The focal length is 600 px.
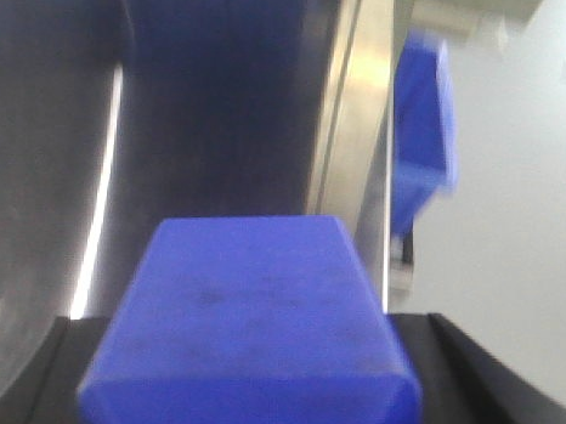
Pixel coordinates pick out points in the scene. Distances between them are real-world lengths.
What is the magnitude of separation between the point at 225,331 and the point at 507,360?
1.12 m

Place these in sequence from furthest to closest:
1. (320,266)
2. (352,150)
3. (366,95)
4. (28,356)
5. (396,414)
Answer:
(366,95), (352,150), (28,356), (320,266), (396,414)

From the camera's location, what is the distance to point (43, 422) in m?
0.08

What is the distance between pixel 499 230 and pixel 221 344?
129.6cm

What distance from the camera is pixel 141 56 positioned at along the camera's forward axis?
0.42 metres

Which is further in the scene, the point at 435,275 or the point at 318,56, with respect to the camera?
the point at 435,275

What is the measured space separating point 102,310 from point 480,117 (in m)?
1.30

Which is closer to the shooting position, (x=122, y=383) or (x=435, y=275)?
(x=122, y=383)

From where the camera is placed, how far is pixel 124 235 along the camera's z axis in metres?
0.33

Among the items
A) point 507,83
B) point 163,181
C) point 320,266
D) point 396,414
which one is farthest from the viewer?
point 507,83

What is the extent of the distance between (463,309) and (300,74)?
0.86 meters

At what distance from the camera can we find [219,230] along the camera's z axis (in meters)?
0.12

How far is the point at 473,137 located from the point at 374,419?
55.69 inches

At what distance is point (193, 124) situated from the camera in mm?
385

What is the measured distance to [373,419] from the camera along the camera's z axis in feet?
0.22

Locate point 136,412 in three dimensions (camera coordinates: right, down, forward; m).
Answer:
(-0.017, 0.023, 0.069)

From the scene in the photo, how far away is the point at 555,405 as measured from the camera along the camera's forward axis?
0.276 feet

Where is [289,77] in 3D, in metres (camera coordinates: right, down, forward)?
(0.005, -0.095, 0.422)

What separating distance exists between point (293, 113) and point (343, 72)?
2.30 inches

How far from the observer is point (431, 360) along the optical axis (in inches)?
3.87

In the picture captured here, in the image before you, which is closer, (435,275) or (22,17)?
(22,17)

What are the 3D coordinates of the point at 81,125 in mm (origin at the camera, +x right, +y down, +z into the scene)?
(-128, -55, 375)

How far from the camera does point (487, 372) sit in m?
0.09
